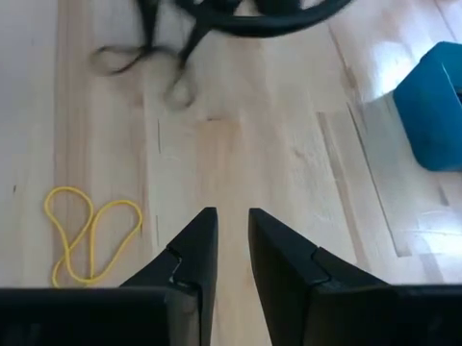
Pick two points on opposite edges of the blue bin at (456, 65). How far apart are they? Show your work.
Actual size: about 13.3 cm
Edges: (456, 44), (456, 170)
Apparent size = 170 - 44 = 126 px
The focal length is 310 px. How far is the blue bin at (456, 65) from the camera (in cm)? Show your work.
Depth = focal length * actual size / apparent size = 310 * 13.3 / 126 = 32.7 cm
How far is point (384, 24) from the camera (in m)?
0.419
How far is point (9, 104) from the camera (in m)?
0.253
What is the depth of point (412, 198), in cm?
31.7
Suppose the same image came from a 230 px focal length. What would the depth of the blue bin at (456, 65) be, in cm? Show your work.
Depth = focal length * actual size / apparent size = 230 * 13.3 / 126 = 24.3 cm
